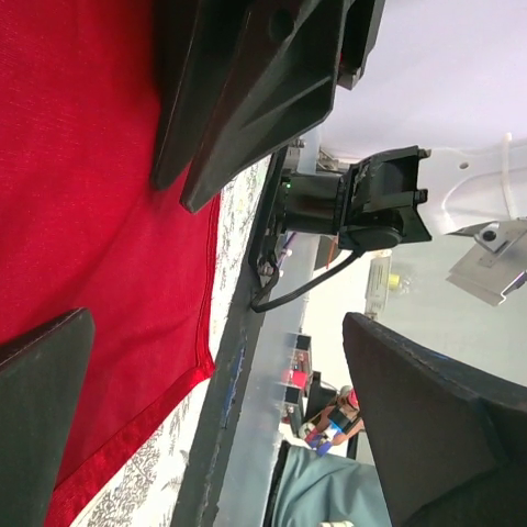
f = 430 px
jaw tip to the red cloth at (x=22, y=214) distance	70 mm.
